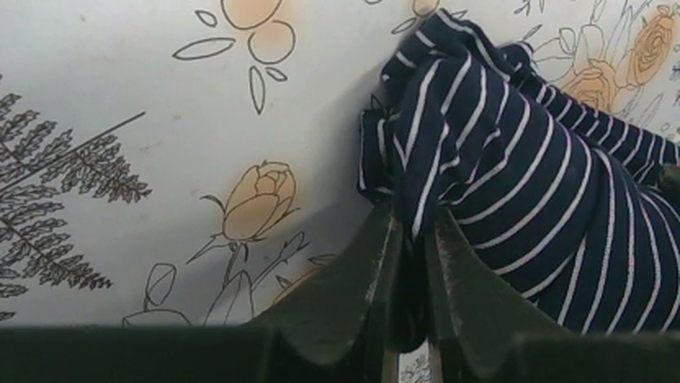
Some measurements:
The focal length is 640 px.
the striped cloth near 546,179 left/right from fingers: 3.0 centimetres right
